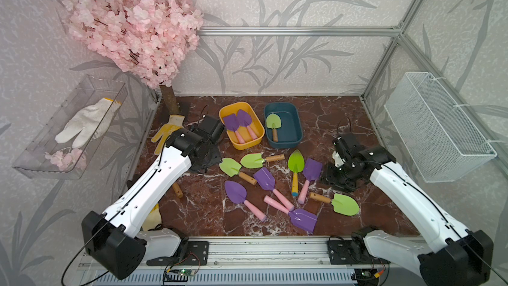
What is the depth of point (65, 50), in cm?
67.9
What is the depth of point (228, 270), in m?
0.729
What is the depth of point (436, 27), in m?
0.812
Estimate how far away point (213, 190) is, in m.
0.891
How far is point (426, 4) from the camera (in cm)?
85.0
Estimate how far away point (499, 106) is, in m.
0.608
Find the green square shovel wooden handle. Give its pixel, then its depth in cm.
(273, 121), 110.8 cm
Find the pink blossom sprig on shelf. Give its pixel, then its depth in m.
(69, 161), 0.600 m
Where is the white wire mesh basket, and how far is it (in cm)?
(447, 148), 61.8 cm
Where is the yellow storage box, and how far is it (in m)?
(244, 129), 1.085 m
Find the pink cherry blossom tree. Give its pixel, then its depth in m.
(147, 25), 0.673 m
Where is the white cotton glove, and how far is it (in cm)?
(93, 121), 70.4 cm
